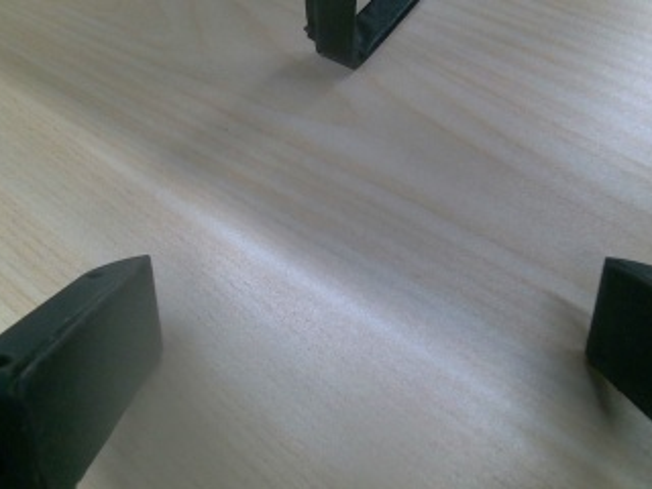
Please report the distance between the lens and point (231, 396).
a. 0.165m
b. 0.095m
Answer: b
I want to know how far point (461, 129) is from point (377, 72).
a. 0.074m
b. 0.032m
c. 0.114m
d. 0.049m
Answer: b
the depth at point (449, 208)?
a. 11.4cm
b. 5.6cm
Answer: a
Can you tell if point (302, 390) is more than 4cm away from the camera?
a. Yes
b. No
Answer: a
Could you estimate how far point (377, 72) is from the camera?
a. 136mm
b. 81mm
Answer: a
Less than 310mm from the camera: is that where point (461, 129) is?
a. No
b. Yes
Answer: b
